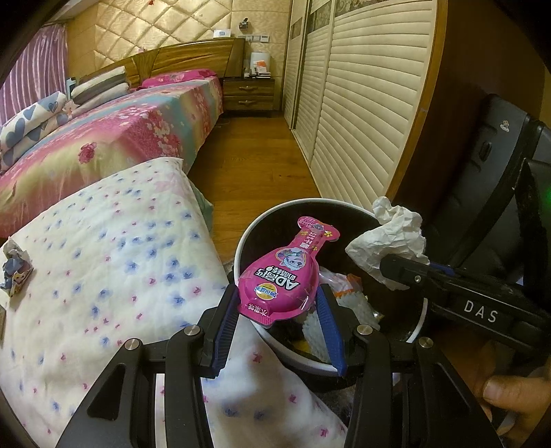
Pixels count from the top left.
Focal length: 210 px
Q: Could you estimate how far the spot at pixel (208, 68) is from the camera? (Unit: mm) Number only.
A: 1620
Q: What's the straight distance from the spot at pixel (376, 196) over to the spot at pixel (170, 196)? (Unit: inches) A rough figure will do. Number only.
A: 22
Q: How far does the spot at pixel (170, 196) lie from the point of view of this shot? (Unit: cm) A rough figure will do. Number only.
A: 22
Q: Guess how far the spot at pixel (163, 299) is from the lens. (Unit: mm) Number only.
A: 139
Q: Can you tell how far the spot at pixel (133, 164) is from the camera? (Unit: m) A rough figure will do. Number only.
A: 0.47
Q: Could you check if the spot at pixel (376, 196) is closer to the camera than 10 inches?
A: no
